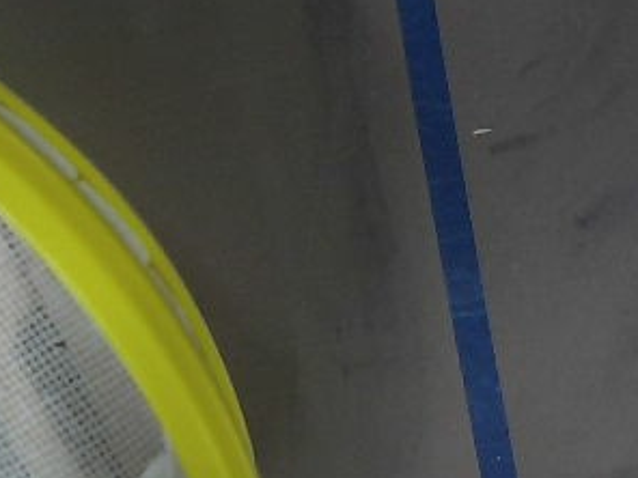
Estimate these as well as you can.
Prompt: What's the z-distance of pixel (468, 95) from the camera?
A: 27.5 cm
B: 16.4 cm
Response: A

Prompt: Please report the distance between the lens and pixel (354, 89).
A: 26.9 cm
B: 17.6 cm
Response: A

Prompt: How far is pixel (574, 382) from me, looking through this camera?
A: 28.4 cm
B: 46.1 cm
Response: A

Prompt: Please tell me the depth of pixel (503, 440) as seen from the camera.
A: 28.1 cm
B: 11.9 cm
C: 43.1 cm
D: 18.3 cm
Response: A

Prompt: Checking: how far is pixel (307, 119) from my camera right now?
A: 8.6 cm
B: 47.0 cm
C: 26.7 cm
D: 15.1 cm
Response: C

